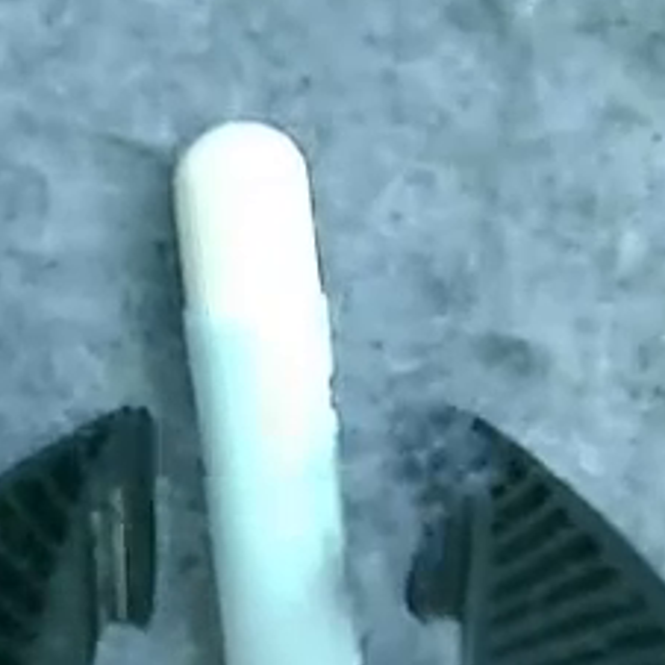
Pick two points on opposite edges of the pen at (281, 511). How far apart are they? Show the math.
Physical size ≈ 1.1 cm
Edges: (210, 518), (339, 507)
Size in the image = √((339 − 210)² + (518 − 507)²) = 129 px
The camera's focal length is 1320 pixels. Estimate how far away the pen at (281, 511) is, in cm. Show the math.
Distance = focal length × physical size / size in the image = 1320 × 1.1 / 129 = 11.3 cm
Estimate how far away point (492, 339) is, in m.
0.119
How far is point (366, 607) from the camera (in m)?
0.124
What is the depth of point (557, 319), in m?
0.118
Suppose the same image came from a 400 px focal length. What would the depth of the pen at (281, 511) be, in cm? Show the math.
Distance = focal length × physical size / size in the image = 400 × 1.1 / 129 = 3.4 cm
